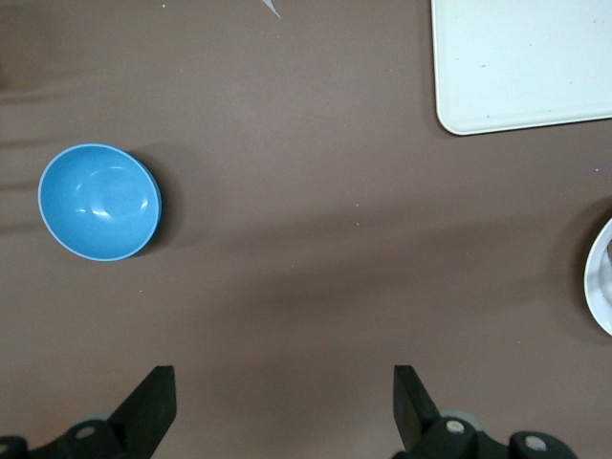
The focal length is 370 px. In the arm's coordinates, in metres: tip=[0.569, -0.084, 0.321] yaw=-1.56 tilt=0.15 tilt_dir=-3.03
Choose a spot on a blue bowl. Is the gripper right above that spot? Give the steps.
Blue bowl: at (98, 196)
Where the gripper would land: (297, 223)
Gap right in the image: about -0.243 m
Gap up in the image: about 0.045 m
Image right, in the arm's axes = (cos(yaw), sin(yaw)) = (cos(-1.56), sin(-1.56)) = (0.011, -1.000)
Image up, in the arm's axes = (-sin(yaw), cos(yaw)) = (1.000, 0.011)
Move = gap right * image right + gap up * image up = -0.243 * (0.011, -1.000) + 0.045 * (1.000, 0.011) = (0.042, 0.243) m
New position = tip + move = (0.569, -0.084) + (0.042, 0.243) = (0.611, 0.159) m
Length of the move = sqrt(0.042^2 + 0.243^2) = 0.247 m
Lined up (within 0.02 m)? 0.247 >= 0.02, so no
